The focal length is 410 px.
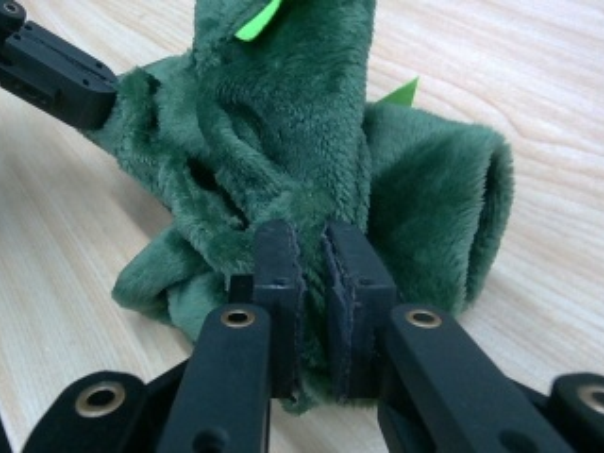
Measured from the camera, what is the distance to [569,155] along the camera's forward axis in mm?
191

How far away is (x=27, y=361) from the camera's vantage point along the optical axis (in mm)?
167

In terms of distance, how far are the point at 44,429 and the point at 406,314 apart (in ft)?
0.18

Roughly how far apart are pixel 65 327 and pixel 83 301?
1.4cm

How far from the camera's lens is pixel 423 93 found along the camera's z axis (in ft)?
0.74

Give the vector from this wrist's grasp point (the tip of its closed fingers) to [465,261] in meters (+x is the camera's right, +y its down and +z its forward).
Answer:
(0.045, 0.003, 0.004)

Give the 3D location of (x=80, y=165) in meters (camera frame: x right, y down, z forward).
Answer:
(-0.133, -0.037, 0.235)

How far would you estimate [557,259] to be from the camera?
164 mm

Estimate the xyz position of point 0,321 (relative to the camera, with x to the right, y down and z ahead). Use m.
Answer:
(-0.141, 0.045, 0.181)

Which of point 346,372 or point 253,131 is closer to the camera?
point 346,372

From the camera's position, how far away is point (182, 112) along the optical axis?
0.15 metres

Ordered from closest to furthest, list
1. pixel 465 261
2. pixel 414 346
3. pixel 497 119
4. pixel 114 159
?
pixel 414 346, pixel 465 261, pixel 497 119, pixel 114 159

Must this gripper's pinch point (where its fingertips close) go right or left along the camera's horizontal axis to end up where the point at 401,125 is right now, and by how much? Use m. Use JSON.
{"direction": "right", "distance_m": 0.032}

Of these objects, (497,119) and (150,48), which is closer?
(497,119)

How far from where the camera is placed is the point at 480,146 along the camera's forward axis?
0.12 m

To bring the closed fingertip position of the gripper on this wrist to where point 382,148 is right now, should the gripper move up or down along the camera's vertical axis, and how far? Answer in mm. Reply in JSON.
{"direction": "up", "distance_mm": 33}

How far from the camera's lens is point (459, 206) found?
0.428 feet

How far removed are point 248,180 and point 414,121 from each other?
56 millimetres

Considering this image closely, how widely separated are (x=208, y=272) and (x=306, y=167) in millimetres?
51

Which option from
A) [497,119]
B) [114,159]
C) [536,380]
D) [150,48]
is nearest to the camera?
[536,380]

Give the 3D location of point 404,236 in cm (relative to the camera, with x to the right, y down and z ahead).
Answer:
(3.1, 0.3, 12.8)

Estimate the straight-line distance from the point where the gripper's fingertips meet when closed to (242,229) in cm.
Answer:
1.9

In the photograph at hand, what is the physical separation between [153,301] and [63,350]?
5.1 cm

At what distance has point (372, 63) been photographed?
24.7 centimetres

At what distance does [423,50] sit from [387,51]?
20mm

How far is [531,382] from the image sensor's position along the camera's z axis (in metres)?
0.14

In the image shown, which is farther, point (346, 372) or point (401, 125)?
point (401, 125)
